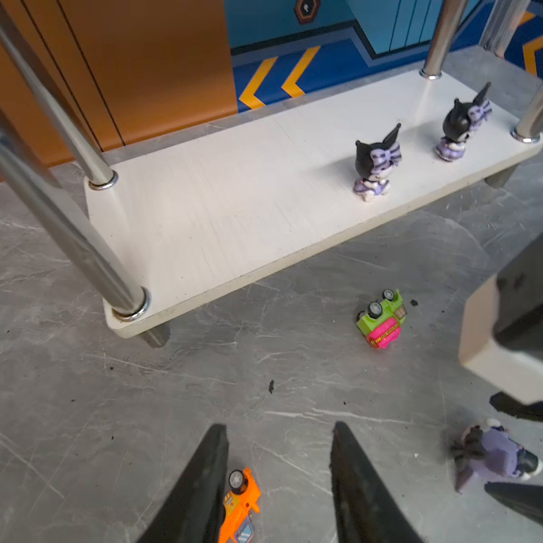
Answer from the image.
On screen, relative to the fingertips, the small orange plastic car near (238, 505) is lower.
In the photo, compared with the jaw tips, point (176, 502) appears lower.
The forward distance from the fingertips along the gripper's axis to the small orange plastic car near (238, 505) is 56 mm.
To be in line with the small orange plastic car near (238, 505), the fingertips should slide 26 mm left.
